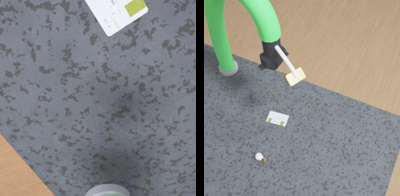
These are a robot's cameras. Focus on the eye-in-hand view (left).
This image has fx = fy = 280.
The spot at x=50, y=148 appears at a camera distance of 45.5 cm.
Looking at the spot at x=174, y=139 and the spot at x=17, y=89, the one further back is the spot at x=174, y=139.
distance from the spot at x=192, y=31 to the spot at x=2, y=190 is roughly 145.2 cm
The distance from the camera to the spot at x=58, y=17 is 34.3 cm.
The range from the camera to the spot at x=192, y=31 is 36.7 cm.
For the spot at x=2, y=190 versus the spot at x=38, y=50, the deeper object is the spot at x=2, y=190.
